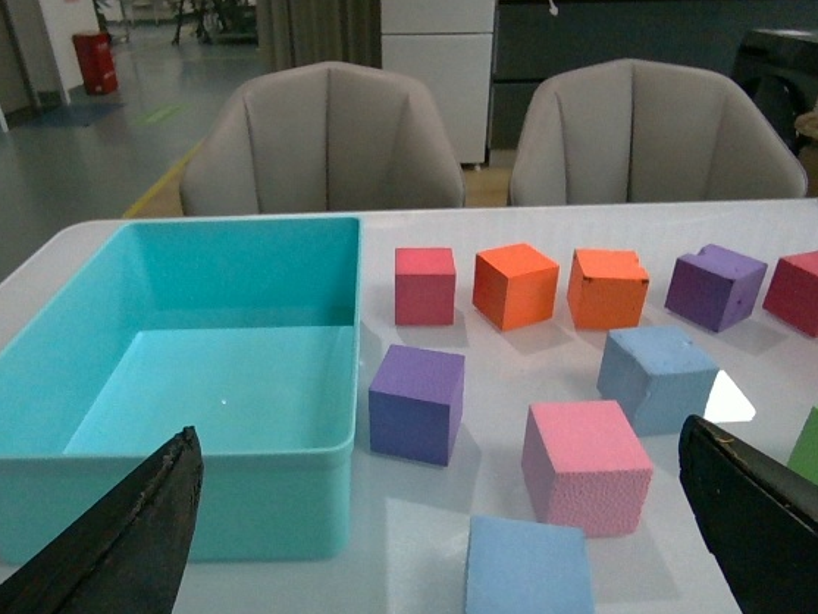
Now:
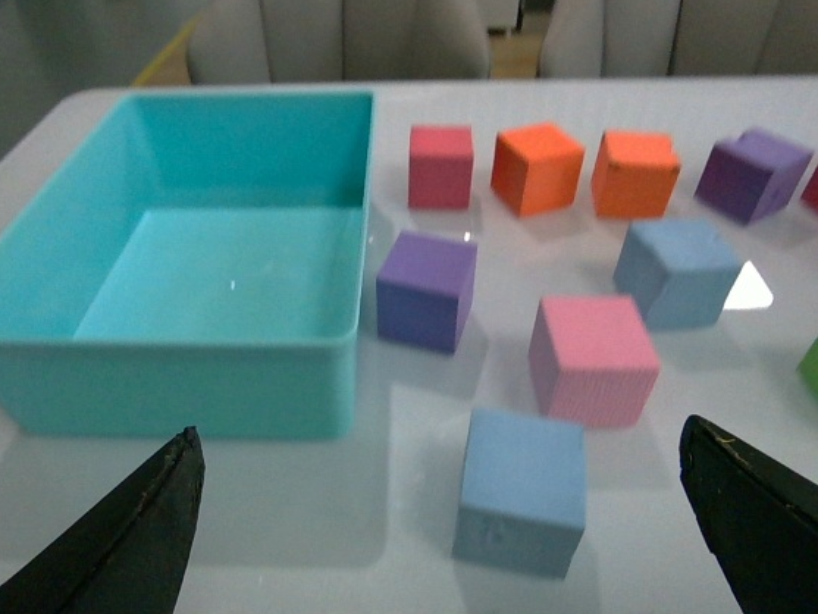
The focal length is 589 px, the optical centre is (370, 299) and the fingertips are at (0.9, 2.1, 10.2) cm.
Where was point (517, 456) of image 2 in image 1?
[520, 563]
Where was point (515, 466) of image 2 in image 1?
[519, 574]
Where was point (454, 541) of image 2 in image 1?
out of view
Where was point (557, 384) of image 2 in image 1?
[553, 489]
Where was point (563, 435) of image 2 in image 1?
[564, 541]
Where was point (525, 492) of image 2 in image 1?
[531, 601]
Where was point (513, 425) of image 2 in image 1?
[513, 532]
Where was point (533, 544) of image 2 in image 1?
out of view
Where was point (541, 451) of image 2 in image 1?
[544, 558]
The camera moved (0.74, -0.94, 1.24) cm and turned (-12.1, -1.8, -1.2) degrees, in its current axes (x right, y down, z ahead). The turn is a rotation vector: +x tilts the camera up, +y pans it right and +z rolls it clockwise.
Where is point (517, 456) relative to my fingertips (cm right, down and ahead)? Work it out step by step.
Same point in image 1: (520, 563)
Lens distortion: small, but there's too little parallax to triangulate reliably
Estimated depth: about 29.2 cm
Right of the camera = (x - centre x) * depth / focal length = (517 - 370) * 29.2 / 589 = 7.3 cm
Down from the camera = (y - centre y) * depth / focal length = (456 - 299) * 29.2 / 589 = 7.8 cm
Offset = (right, down, depth) - fingertips = (7.3, 7.8, 29.2) - (0.9, 2.1, 10.2) = (6.4, 5.7, 19.0) cm
Between the fingers? no
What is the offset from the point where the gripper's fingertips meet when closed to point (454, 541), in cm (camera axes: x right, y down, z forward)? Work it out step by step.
Same point in image 1: out of view, so can't triangulate
Estimated depth: about 30.5 cm
Right of the camera = (x - centre x) * depth / focal length = (454 - 370) * 30.5 / 589 = 4.3 cm
Down from the camera = (y - centre y) * depth / focal length = (541 - 299) * 30.5 / 589 = 12.5 cm
Offset = (right, down, depth) - fingertips = (4.3, 12.5, 30.5) - (0.9, 2.1, 10.2) = (3.4, 10.4, 20.3) cm
Between the fingers? no
